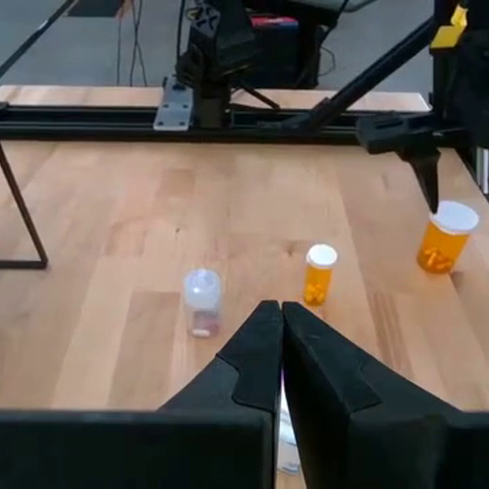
In the camera image, which way does the gripper travel when it goes straight from the orange medicine bottle at [322, 256] over to the white bottle at [201, 294]: right or left?
(1) left
(2) right
(1)
Interpolating halfway from the white bottle at [201, 294] toward the orange medicine bottle at [322, 256], is the new point to the right or left of where you started?
(1) right
(2) left
(1)
